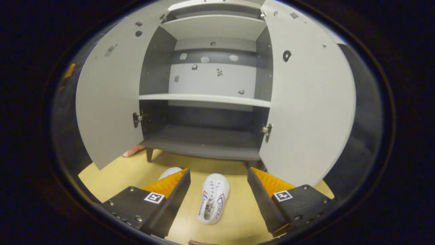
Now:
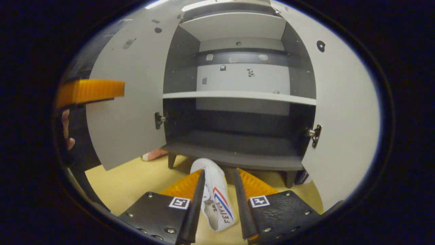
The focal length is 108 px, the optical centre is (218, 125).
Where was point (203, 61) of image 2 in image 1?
[177, 60]
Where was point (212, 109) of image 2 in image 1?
[182, 106]
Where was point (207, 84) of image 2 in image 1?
[179, 82]
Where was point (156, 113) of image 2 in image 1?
[133, 114]
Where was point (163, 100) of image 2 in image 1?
[140, 101]
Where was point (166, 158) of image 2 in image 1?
[144, 152]
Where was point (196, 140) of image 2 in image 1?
[169, 134]
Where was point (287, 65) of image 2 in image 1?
[255, 66]
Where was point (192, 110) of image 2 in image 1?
[164, 106]
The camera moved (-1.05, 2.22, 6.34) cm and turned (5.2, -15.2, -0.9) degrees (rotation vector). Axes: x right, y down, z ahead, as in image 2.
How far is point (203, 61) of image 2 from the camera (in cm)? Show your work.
Same point in image 1: (177, 60)
Lens distortion: too large to triangulate
Depth ≈ 50.8 cm
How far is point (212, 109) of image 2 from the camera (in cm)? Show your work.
Same point in image 1: (182, 106)
Lens distortion: small
Without the rotation = (182, 106) rotated by (-5.2, 15.2, 0.9) degrees = (212, 116)
Shift in y = 116 - 109 = 7 px, too small to triangulate
Depth ≈ 52.7 cm
